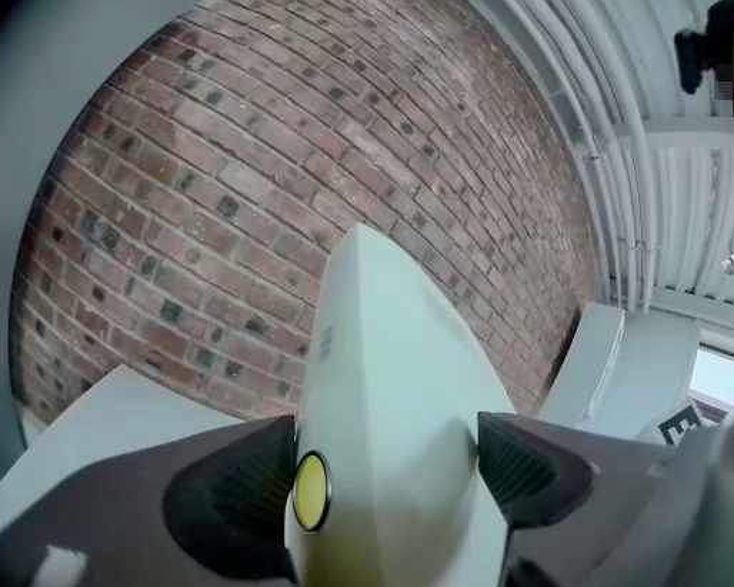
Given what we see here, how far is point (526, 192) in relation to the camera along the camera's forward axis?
69.7 centimetres

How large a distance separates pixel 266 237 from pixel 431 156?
0.469m

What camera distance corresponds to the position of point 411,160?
513mm

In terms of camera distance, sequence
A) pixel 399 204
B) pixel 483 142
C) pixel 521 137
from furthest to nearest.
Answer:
pixel 521 137 > pixel 483 142 > pixel 399 204

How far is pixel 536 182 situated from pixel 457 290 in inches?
26.04

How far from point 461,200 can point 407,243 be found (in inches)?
9.31

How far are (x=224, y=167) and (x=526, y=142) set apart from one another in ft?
3.470

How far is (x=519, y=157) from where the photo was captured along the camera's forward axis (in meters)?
0.661

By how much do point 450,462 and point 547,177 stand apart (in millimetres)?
1225

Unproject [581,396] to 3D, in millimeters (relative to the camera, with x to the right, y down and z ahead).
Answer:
(1207, 565, 778)

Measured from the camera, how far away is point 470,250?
2.038 ft

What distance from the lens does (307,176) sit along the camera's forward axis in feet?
1.430

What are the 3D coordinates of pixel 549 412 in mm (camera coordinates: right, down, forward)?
(1077, 699, 896)

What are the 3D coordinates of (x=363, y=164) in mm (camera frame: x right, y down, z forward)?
(-14, -299, 472)

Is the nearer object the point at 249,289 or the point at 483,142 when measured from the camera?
the point at 249,289

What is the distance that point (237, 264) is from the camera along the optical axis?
41.3cm

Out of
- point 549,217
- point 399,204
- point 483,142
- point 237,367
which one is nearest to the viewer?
point 237,367

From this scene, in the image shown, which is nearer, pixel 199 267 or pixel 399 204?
pixel 199 267

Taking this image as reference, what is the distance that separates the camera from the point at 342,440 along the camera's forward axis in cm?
6.4

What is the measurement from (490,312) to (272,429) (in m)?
0.790

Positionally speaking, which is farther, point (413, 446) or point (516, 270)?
point (516, 270)

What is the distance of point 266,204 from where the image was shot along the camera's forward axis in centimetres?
41.7

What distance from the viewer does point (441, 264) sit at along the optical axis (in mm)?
588
